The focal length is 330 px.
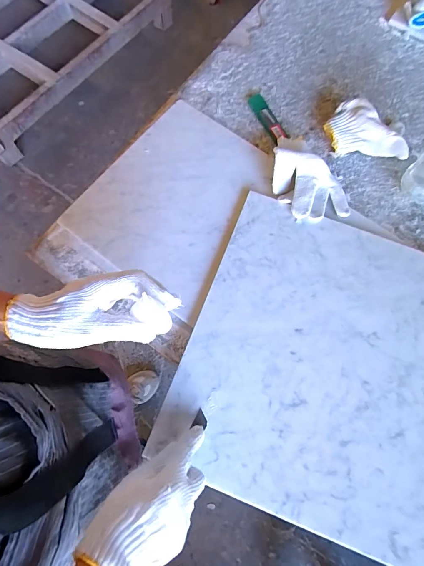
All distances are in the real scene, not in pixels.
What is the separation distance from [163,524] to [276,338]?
0.242 m

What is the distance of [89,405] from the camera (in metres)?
0.523

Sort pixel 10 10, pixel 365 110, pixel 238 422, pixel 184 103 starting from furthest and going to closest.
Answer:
pixel 10 10 > pixel 184 103 > pixel 365 110 > pixel 238 422

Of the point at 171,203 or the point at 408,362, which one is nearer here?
the point at 408,362

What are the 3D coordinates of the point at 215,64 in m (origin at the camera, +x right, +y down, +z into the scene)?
(0.007, -0.410, 0.609)

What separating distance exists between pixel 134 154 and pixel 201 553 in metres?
1.167

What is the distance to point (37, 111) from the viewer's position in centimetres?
141.5

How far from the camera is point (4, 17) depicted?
1686 millimetres

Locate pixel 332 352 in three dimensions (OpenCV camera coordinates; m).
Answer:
(0.161, 0.094, 0.443)

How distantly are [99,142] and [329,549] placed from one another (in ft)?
5.955

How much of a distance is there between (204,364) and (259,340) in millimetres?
81

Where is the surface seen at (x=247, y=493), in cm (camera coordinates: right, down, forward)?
(4.2, 25.0, 39.2)

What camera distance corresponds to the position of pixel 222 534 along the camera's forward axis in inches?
41.33

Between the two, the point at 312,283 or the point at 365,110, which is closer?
the point at 312,283

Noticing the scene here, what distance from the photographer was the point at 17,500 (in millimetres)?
273

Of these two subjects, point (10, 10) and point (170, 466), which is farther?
point (10, 10)

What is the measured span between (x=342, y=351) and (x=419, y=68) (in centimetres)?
57.7

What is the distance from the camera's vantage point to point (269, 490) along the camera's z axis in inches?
15.56

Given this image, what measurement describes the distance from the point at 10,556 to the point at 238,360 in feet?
0.941

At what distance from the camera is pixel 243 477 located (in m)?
0.399

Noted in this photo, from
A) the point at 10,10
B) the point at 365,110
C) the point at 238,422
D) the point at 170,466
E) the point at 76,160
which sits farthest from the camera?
the point at 10,10

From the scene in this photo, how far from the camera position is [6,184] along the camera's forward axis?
4.697 ft

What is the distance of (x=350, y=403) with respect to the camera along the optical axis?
0.426m
